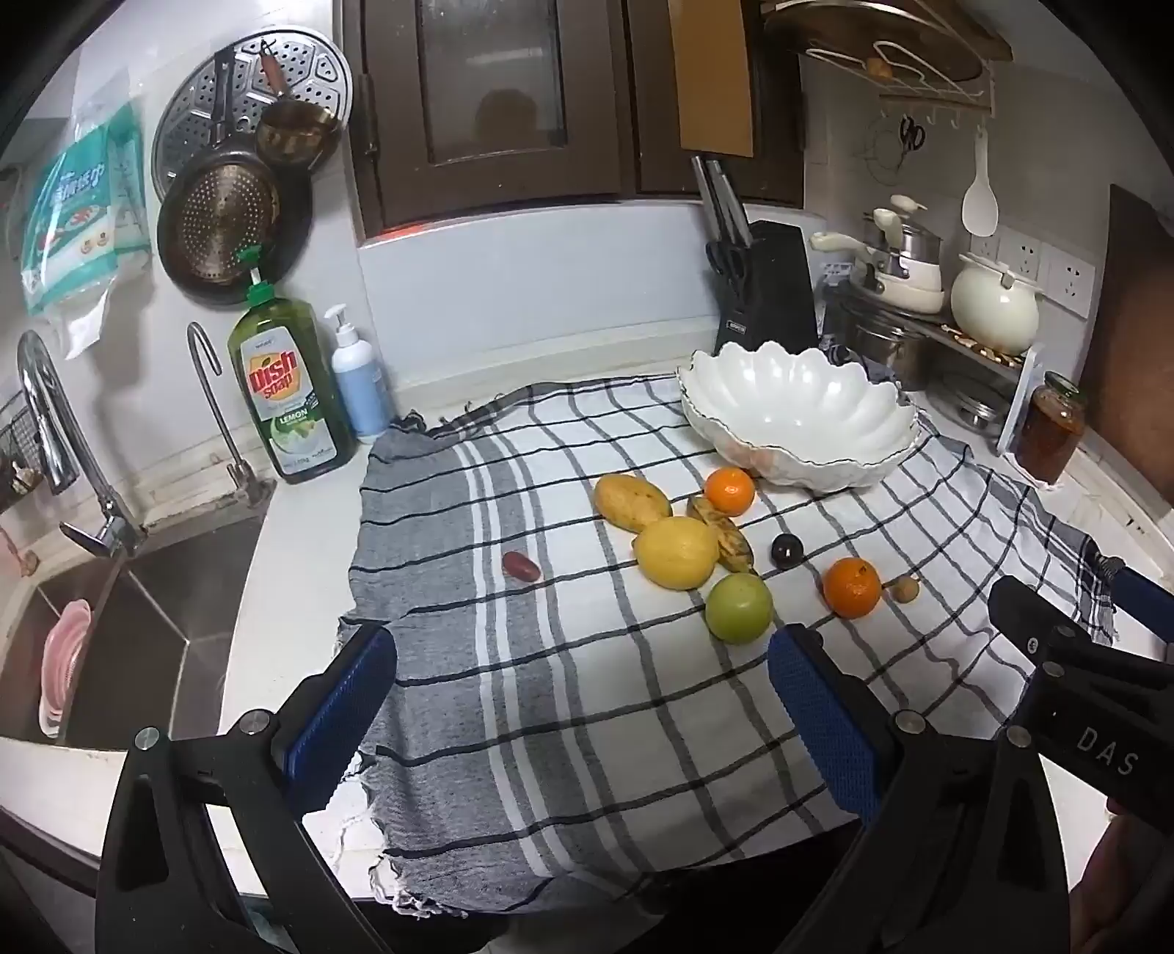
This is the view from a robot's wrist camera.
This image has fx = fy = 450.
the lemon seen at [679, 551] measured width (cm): 6.0
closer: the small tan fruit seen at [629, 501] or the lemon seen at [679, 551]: lemon
